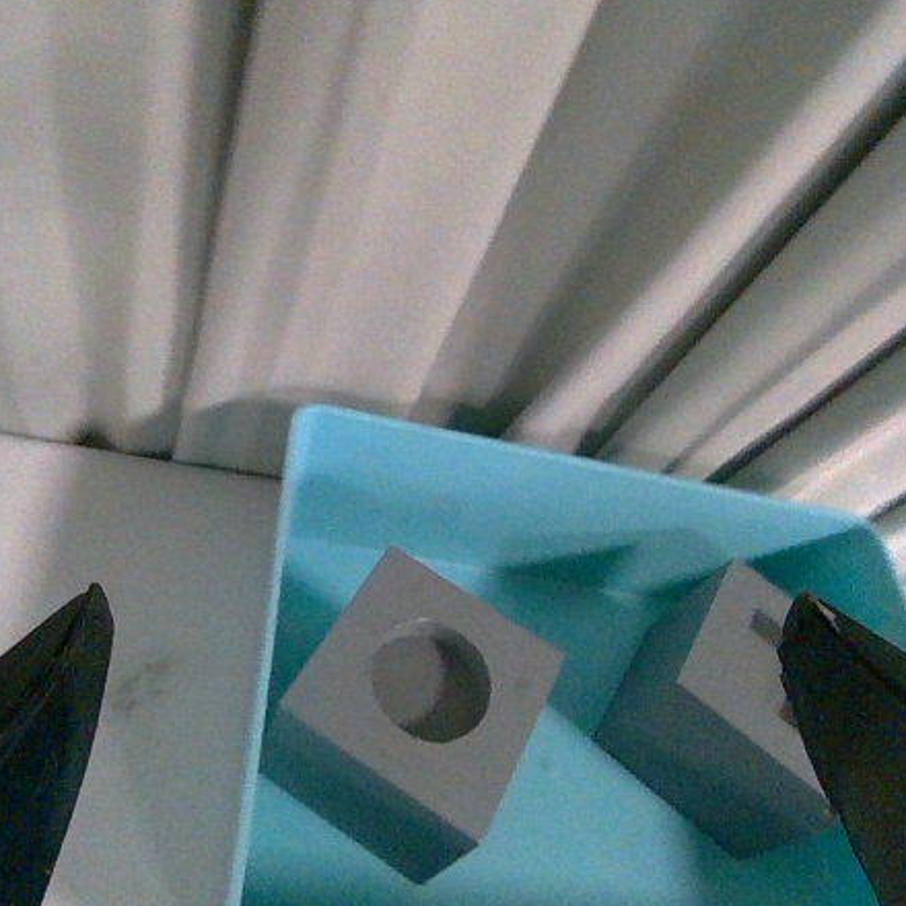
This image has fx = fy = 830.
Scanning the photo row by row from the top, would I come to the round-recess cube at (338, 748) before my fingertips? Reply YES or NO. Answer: NO.
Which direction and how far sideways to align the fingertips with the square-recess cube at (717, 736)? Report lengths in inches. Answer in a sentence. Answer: The left/right displacement of the square-recess cube at (717, 736) relative to the tool tip is 5.9 inches right.
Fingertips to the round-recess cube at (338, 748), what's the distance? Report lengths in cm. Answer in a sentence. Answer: Measured from the fingertips, the round-recess cube at (338, 748) is 22.0 centimetres away.
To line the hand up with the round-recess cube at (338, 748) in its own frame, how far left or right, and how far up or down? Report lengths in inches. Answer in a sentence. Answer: The alignment correction needed for the round-recess cube at (338, 748) in the gripper frame is 0.6 inches left and 7.2 inches down.
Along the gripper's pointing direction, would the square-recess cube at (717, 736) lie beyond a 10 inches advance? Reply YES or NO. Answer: NO
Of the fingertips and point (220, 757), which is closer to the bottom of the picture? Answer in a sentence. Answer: Point (220, 757) is closer to the bottom edge than the fingertips.
